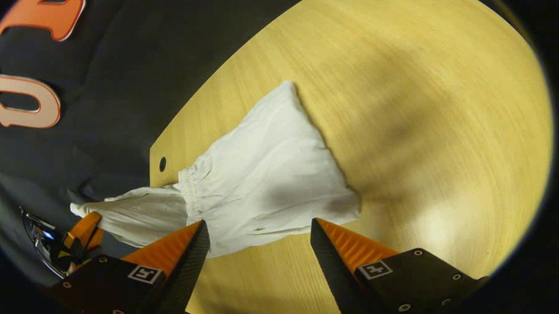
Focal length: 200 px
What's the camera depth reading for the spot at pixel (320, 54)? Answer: 11.5 in
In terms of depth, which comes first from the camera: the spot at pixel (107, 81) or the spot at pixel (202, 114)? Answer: The spot at pixel (107, 81)
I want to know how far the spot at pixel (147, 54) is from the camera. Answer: 11.9 in
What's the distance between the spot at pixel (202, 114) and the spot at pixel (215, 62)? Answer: 6.4 in
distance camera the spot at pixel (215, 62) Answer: 17.5 in
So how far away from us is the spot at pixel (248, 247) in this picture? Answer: 12.1 in
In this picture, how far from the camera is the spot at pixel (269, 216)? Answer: 9.7 in
